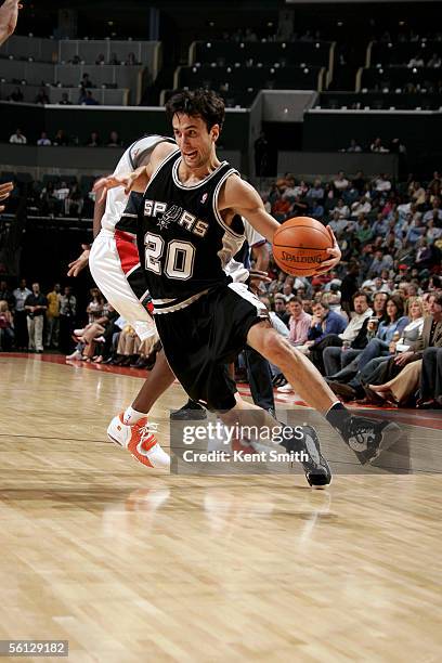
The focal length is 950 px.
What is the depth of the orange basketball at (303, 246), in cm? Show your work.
Edges: (272, 246), (332, 246)
True span ≈ 25.9 cm
Span in the image = 332 − 272 = 60 px
Distance = focal length × true span ÷ span in the image = 950 × 25.9 ÷ 60 = 410.1 cm
